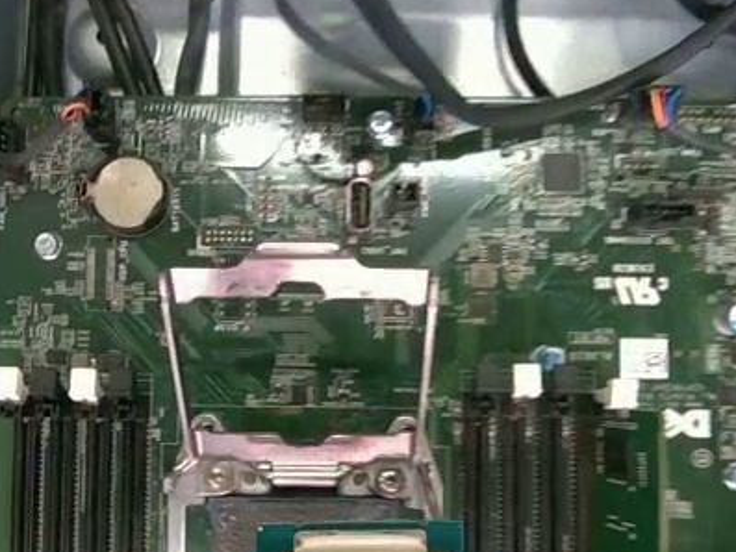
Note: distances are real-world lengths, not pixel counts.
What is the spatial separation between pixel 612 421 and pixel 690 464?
0.034 meters

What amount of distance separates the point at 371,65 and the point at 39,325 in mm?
126

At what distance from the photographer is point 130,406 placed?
196 mm

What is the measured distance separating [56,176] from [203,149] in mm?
43

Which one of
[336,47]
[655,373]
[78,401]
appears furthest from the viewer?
[336,47]

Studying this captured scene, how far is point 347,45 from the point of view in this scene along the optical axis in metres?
0.235

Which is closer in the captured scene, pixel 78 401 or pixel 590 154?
pixel 78 401

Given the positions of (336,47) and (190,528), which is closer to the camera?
(190,528)

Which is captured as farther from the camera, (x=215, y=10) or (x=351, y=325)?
(x=215, y=10)

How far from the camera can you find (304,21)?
0.772 ft

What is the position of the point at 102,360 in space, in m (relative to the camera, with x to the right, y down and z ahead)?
(-0.075, 0.024, 0.201)

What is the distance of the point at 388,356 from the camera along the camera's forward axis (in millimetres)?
206

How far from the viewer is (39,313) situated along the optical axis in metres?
0.203

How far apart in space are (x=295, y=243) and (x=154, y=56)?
80mm

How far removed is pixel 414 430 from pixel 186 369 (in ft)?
0.216

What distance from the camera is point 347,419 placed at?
0.202 metres

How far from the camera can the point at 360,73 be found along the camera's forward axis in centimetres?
23.3

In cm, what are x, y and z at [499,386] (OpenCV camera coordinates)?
(3.4, 2.9, 19.2)

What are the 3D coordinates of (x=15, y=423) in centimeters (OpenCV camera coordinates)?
(-9.7, 4.0, 19.3)

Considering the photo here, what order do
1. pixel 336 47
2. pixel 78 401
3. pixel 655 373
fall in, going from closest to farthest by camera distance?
pixel 78 401, pixel 655 373, pixel 336 47

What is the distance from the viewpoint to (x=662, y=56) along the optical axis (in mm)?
211

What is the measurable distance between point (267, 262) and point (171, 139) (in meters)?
0.046

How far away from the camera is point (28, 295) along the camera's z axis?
20.4cm
